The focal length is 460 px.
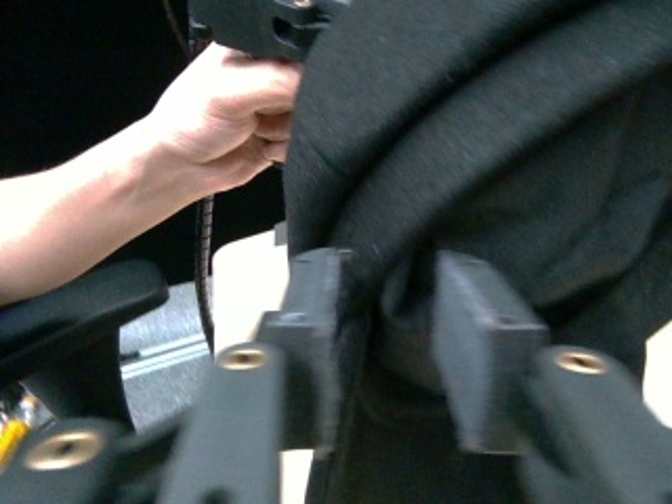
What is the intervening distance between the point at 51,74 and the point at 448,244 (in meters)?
0.66

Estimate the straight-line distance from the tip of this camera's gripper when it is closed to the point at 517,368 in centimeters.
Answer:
4.4

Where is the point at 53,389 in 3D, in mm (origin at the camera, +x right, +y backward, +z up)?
(-282, -455, -137)

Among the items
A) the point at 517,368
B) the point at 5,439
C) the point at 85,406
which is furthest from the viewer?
the point at 5,439

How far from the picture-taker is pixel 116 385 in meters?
0.49

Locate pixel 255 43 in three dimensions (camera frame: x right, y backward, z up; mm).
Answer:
(-30, -170, 78)

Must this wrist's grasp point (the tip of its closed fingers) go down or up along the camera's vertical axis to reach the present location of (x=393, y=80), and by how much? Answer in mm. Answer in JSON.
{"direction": "up", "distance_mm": 52}

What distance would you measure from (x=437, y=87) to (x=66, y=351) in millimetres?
410

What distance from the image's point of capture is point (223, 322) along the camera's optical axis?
442 millimetres

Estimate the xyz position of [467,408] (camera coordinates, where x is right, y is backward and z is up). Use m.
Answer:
(0.024, -0.084, -0.029)

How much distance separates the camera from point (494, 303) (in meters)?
0.08

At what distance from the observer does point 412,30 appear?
0.399ft

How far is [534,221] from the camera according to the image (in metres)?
0.13

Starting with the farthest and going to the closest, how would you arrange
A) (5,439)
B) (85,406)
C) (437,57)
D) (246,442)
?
(5,439) > (85,406) > (437,57) > (246,442)

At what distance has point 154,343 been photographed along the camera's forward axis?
1.46 m

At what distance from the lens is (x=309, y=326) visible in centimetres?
7.7

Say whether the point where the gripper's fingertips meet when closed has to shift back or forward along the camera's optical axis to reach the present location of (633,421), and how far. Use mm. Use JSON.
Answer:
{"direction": "back", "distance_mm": 54}

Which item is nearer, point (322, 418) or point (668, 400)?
point (322, 418)

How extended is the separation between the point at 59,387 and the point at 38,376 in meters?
0.02

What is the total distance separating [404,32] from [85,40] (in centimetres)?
61.7

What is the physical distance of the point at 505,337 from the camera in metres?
0.07

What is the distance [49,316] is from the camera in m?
0.41

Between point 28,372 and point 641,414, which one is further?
point 28,372

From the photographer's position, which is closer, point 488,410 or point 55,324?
point 488,410

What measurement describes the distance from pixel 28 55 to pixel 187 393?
3.135 feet

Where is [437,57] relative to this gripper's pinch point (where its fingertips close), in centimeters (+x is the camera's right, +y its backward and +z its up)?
(1.6, -0.3, 5.6)

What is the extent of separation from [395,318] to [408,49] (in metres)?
0.07
